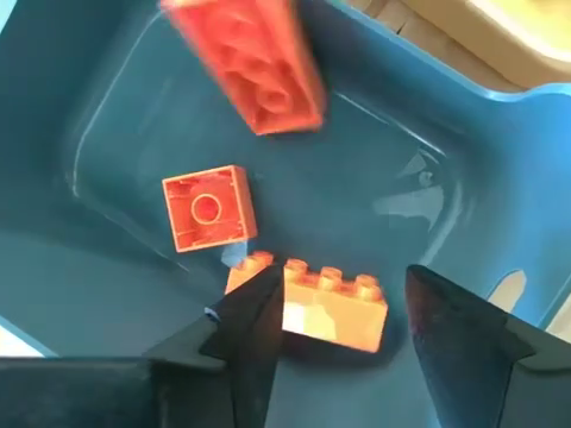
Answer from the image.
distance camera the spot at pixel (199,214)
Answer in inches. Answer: It's roughly 6.6 inches from the lens.
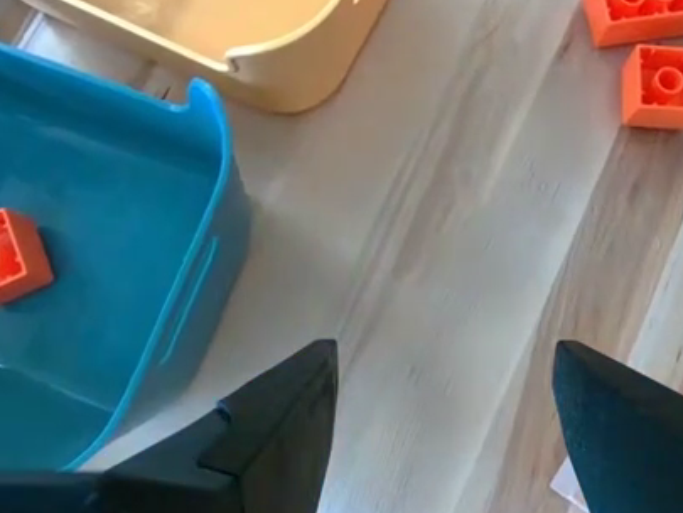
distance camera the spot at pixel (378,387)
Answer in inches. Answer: It's roughly 9.6 inches from the lens.
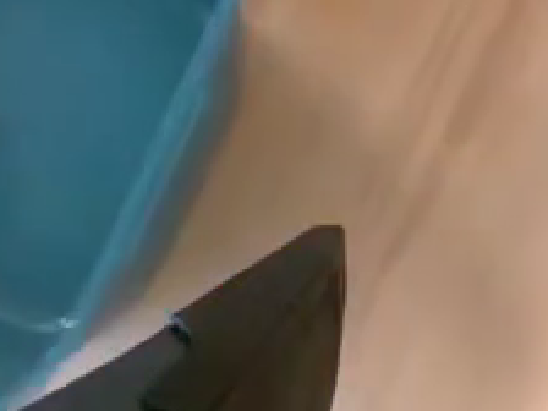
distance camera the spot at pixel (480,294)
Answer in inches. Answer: It's roughly 9.6 inches from the lens.
